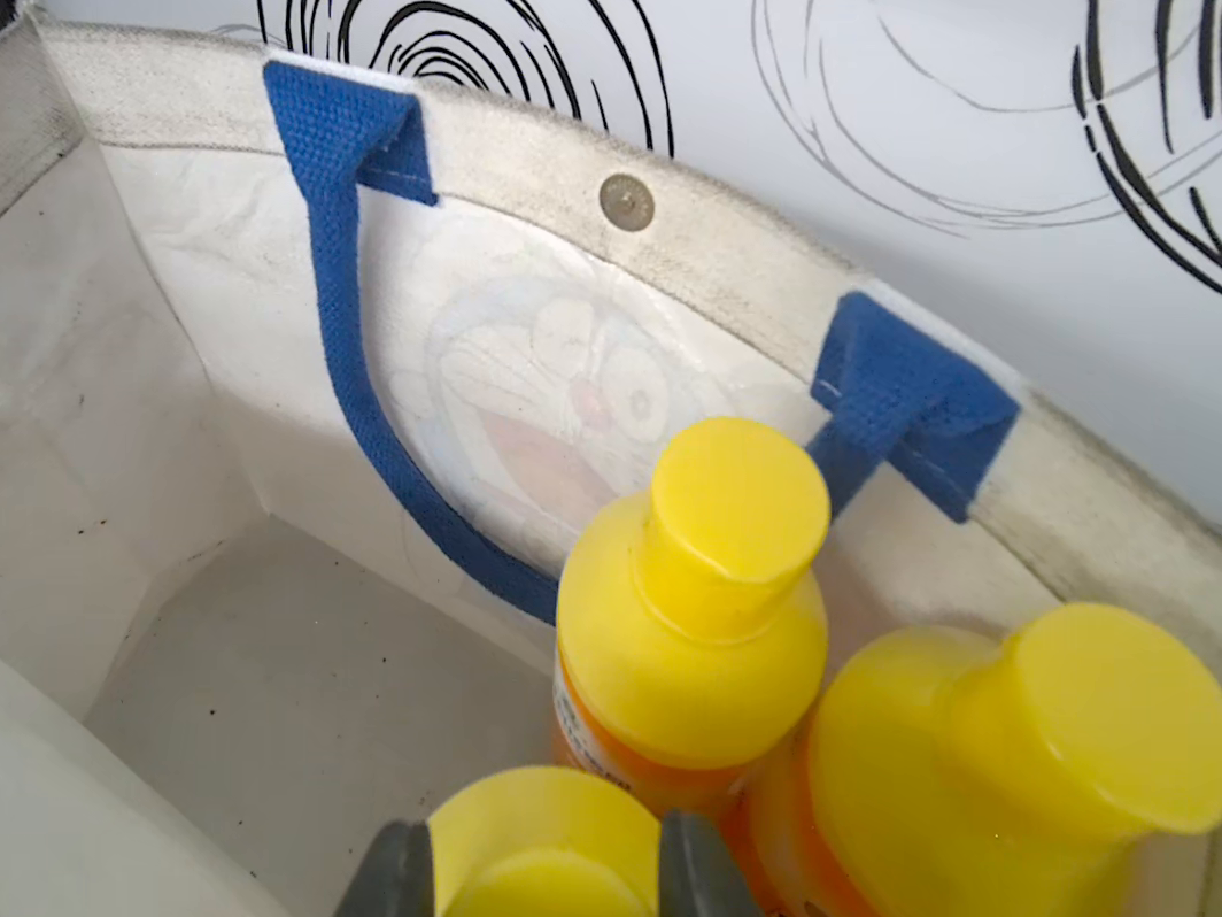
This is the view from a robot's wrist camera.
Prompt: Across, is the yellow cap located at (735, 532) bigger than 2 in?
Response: No

